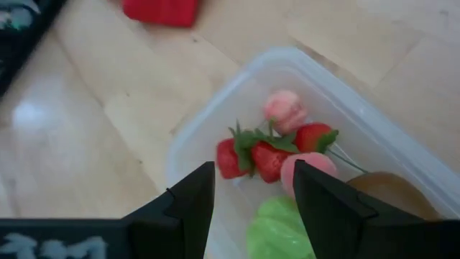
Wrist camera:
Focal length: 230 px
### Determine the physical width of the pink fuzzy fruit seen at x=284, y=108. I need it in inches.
1.2 inches

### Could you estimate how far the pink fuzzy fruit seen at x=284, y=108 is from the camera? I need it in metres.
0.161 metres

